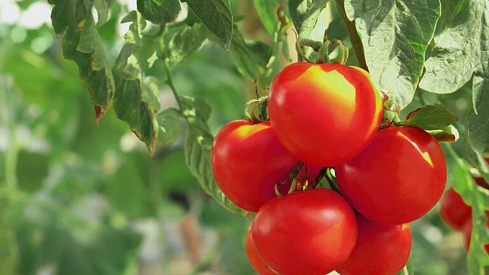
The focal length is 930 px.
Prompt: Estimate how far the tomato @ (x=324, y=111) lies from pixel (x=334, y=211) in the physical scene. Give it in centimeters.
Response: About 7.0 centimetres.

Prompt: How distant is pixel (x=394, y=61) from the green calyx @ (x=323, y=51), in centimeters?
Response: About 4.9 centimetres.

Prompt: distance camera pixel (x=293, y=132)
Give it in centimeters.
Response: About 57.4 centimetres.

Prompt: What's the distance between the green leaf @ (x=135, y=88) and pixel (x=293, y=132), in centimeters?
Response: About 15.2 centimetres.

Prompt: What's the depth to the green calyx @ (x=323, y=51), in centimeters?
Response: About 58.3 centimetres.

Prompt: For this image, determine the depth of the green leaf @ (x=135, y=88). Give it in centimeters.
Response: About 67.4 centimetres.

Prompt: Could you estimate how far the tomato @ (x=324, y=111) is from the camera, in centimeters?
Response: About 57.0 centimetres.

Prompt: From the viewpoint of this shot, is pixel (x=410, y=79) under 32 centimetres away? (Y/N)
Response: N.

